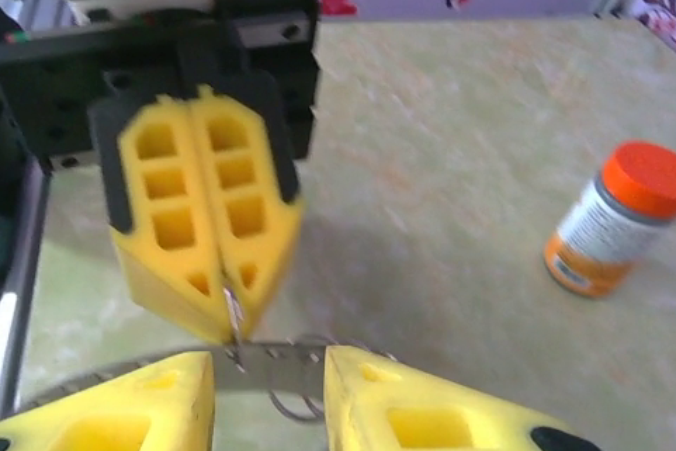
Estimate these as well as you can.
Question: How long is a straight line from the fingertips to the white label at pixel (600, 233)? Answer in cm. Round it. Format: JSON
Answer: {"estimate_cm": 34}

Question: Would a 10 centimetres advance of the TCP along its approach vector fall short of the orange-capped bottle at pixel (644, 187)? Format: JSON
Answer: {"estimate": true}

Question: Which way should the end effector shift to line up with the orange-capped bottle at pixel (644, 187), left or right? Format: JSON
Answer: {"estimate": "right"}

